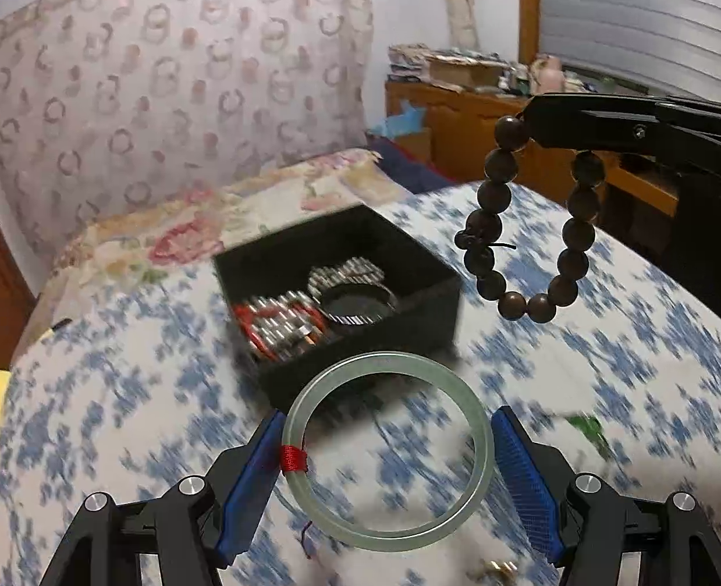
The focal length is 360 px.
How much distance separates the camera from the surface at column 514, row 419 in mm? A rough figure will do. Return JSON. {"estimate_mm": 98}
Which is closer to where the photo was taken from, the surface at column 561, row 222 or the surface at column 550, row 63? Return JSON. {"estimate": "surface at column 561, row 222"}
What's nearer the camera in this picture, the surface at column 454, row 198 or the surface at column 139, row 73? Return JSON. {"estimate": "surface at column 454, row 198"}
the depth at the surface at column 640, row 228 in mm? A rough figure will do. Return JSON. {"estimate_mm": 1231}
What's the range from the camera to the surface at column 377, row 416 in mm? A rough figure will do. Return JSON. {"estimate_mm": 200}
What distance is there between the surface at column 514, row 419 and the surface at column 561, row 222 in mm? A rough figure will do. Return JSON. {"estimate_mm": 353}
